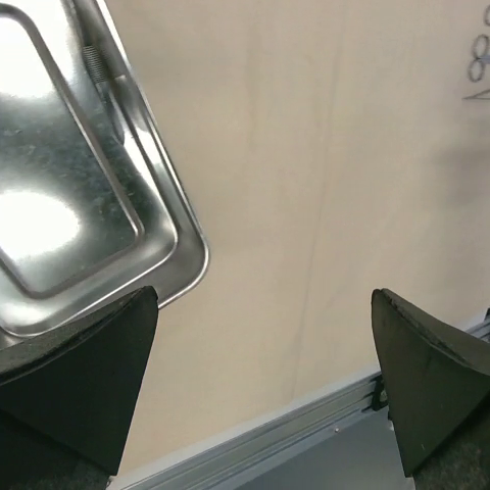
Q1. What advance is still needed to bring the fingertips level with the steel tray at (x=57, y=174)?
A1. approx. 4.9 inches

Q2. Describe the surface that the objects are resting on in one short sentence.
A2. The objects are on a pale, beige tabletop with a light wood look.

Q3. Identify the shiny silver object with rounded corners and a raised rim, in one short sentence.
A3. It is a metal tray.

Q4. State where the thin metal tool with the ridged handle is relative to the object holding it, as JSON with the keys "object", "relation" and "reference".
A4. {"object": "thin metal tool with a ridged handle", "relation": "in", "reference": "metal tray"}

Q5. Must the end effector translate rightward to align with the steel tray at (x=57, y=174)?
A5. no

